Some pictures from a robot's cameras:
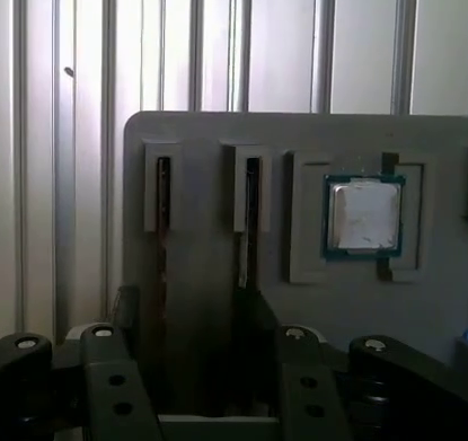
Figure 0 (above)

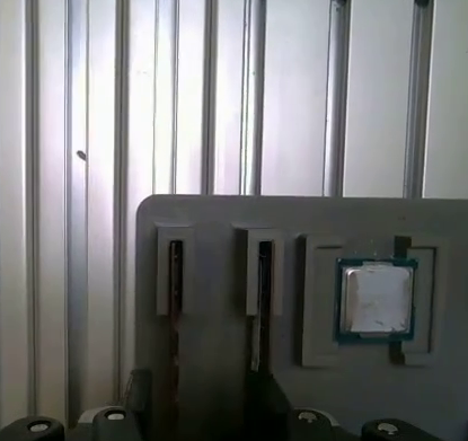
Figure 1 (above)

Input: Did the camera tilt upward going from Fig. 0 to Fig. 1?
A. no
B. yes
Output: B
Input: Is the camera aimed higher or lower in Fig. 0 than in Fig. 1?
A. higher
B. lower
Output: B
